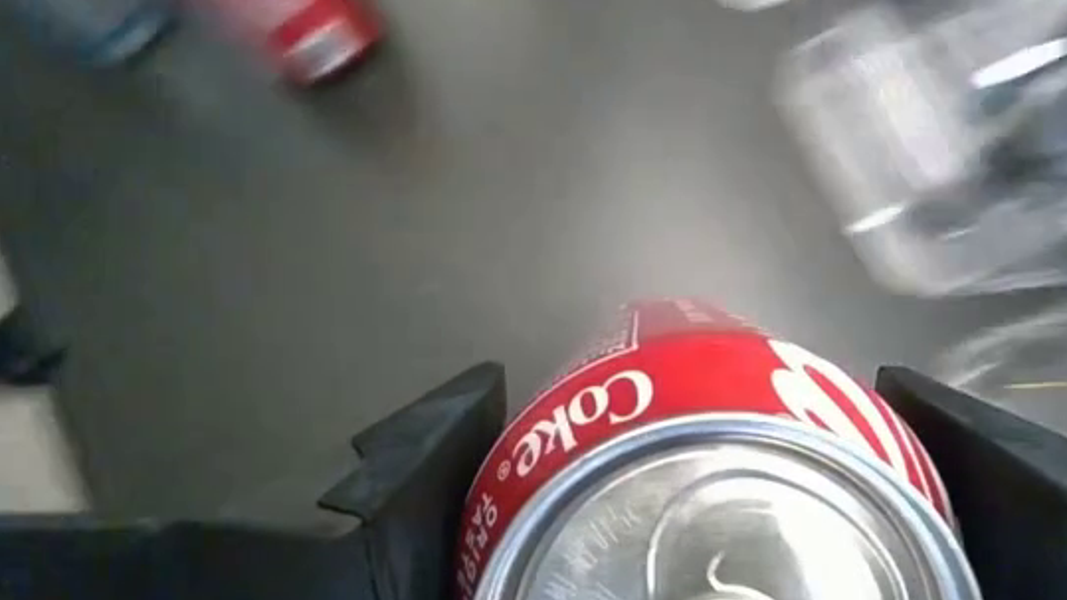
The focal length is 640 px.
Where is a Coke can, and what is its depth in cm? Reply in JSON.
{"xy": [707, 490], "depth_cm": 6.6}
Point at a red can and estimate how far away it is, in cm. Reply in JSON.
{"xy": [685, 363], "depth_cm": 7.4}
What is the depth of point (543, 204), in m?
0.309
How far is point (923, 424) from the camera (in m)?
0.090
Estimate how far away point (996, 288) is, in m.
0.303
